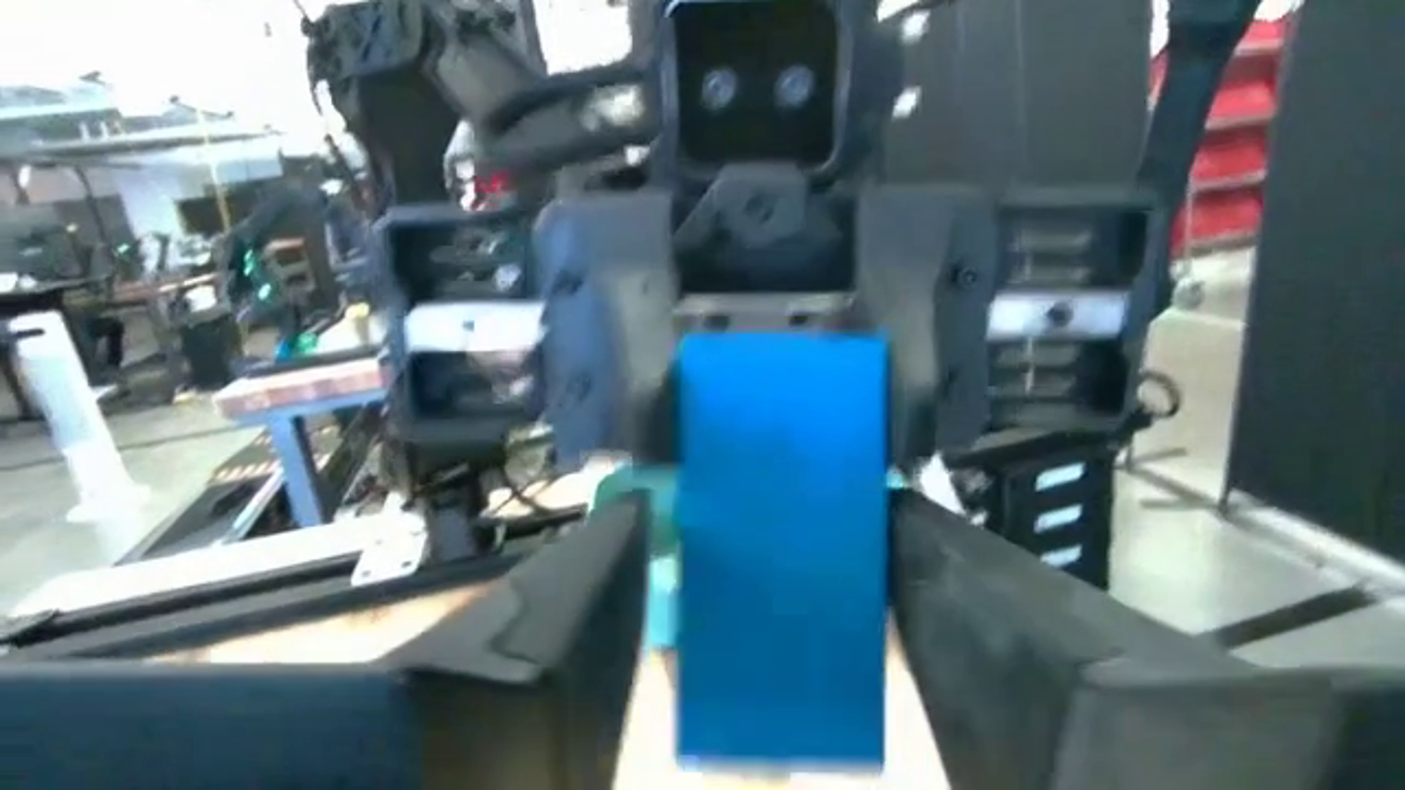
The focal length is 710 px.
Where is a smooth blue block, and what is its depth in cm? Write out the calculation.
Location: (782, 393)
Opposite edges: (681, 550), (885, 550)
Size in the image = 885 - 681 = 204 px
Real size ≈ 3.0 cm
Distance = focal length · real size / size in the image = 710 · 3.0 / 204 = 10.4 cm
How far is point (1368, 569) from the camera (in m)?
1.731
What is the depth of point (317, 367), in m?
1.553
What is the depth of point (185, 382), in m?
4.287
